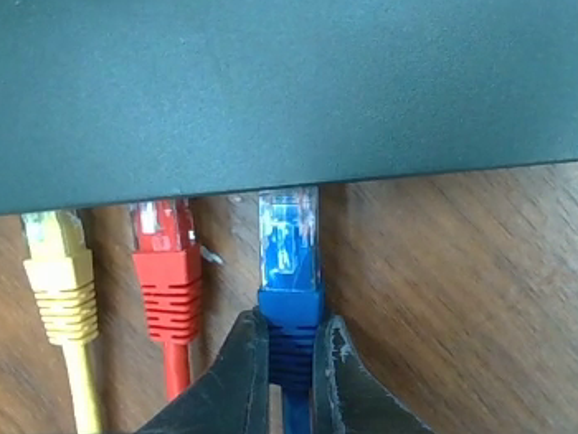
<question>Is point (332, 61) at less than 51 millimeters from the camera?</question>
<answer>no</answer>
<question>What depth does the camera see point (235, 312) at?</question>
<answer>about 158 millimeters</answer>
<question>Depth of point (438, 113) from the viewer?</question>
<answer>about 112 millimeters</answer>
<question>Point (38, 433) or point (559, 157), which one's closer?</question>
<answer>point (559, 157)</answer>
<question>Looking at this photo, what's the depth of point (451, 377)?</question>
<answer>about 146 millimeters</answer>
